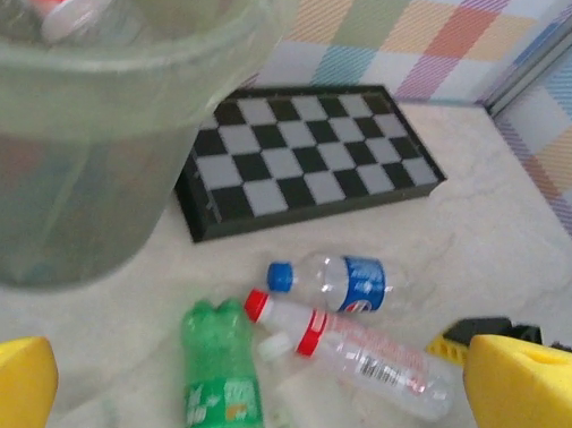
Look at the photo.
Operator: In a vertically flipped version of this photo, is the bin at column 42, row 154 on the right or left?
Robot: left
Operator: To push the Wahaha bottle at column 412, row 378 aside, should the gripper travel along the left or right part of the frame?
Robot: right
